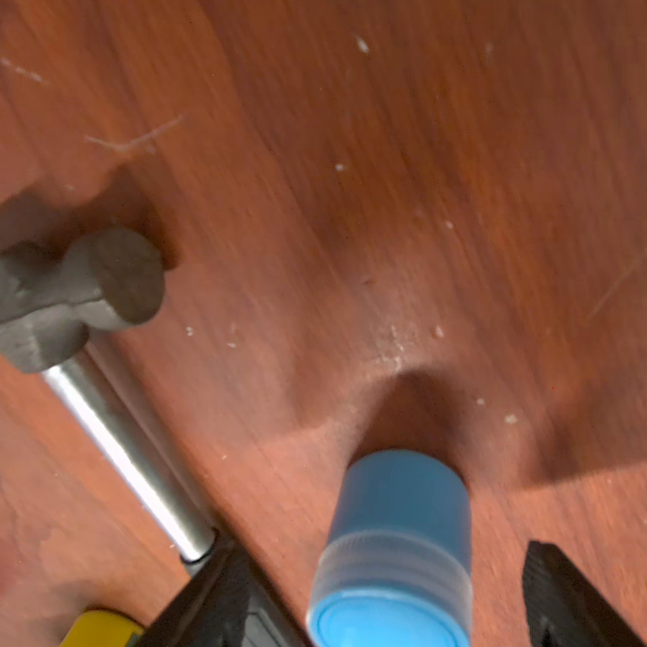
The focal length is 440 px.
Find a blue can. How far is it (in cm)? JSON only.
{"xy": [397, 550], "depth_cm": 8.2}
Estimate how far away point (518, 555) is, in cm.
11.6
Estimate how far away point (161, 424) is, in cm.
11.0
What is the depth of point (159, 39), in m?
0.067
